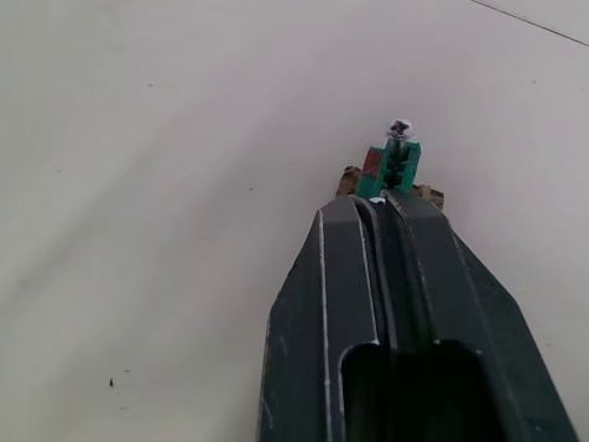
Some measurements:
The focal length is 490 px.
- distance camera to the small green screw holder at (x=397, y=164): 10.5 centimeters
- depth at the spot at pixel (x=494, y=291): 6.5 centimeters
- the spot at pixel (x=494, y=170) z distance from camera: 12.0 centimeters
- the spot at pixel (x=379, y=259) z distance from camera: 7.0 centimeters
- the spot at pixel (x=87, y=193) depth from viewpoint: 12.6 centimeters
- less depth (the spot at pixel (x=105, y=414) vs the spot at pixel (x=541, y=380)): the spot at pixel (x=541, y=380)
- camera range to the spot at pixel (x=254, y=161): 12.7 centimeters
